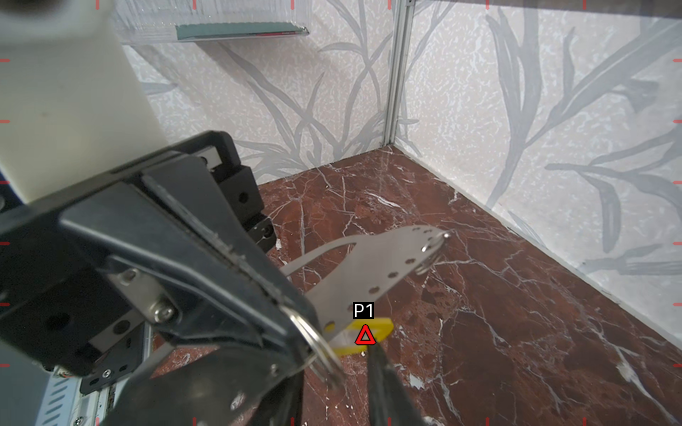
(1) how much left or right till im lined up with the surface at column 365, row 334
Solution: Right by 1.4 centimetres.
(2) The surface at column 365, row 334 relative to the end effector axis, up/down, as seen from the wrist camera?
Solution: Up by 0.6 centimetres.
